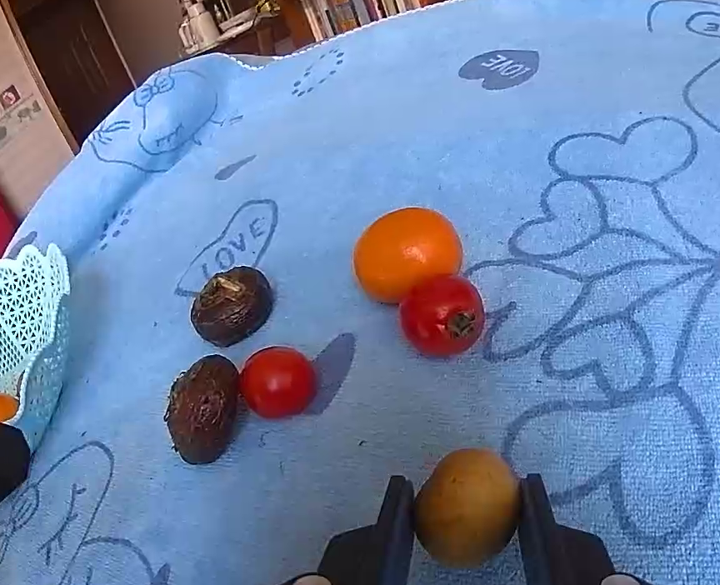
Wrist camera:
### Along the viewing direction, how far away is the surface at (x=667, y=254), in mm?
165 millimetres

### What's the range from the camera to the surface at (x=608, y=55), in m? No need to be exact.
0.32 metres

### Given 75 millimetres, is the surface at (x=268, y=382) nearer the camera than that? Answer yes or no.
No

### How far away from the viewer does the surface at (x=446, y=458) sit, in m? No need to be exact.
0.11 metres

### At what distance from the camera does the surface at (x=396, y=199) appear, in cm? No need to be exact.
26 centimetres

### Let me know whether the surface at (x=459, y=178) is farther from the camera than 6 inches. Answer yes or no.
Yes

